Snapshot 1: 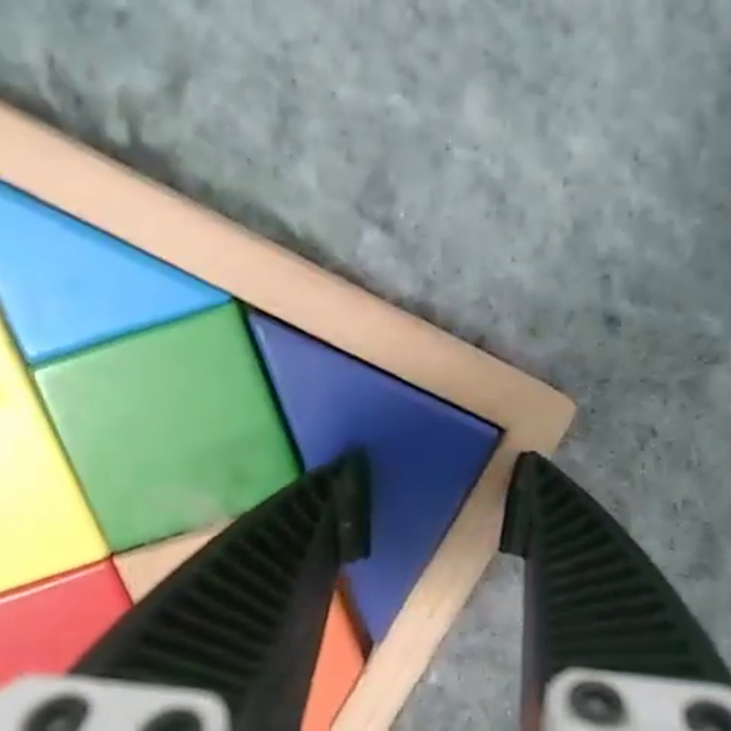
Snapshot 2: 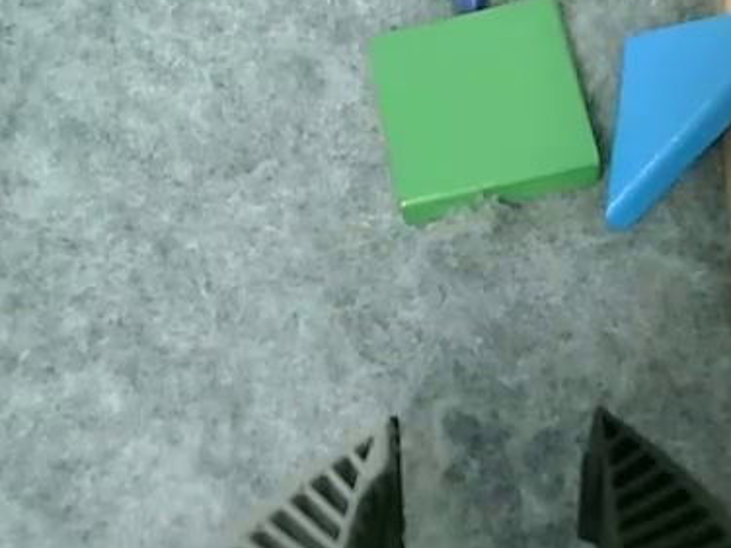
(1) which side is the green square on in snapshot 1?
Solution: Left
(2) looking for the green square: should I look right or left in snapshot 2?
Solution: Right
